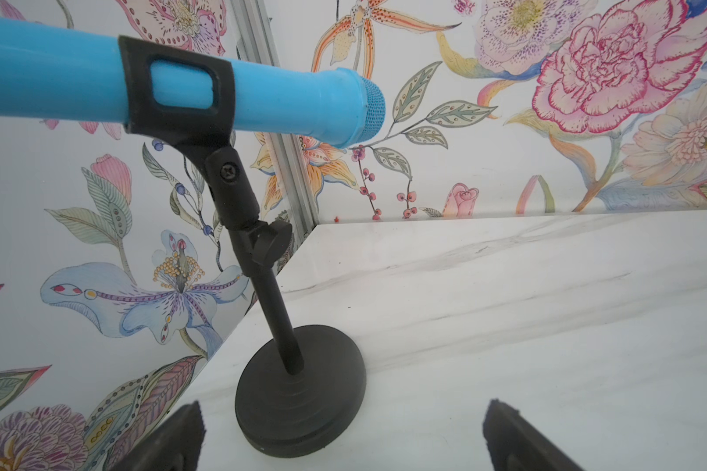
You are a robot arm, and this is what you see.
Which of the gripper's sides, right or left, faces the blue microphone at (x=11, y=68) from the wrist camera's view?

left

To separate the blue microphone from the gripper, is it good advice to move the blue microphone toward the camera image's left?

yes

